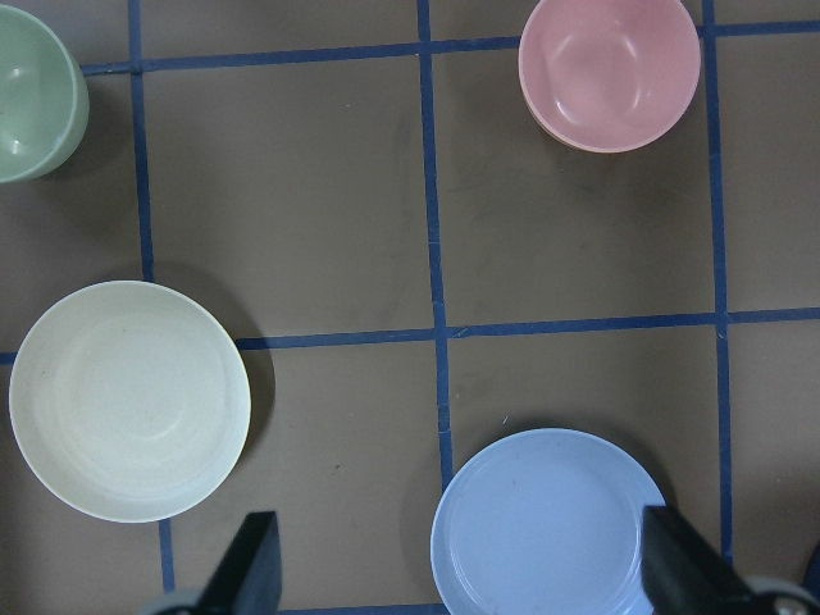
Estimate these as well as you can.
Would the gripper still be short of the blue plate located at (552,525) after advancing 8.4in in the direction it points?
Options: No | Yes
Yes
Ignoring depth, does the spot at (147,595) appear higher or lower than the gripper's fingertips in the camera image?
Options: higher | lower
lower
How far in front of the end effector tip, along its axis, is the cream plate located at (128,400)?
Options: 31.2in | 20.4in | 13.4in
13.4in
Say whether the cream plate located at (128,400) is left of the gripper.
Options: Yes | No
Yes
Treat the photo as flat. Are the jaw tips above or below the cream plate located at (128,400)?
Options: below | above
below
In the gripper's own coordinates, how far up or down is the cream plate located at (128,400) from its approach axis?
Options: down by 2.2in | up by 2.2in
down by 2.2in
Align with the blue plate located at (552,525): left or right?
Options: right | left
right
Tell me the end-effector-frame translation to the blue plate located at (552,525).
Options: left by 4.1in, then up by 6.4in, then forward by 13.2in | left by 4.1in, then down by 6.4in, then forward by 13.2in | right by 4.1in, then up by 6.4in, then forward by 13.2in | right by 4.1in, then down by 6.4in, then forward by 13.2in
right by 4.1in, then down by 6.4in, then forward by 13.2in
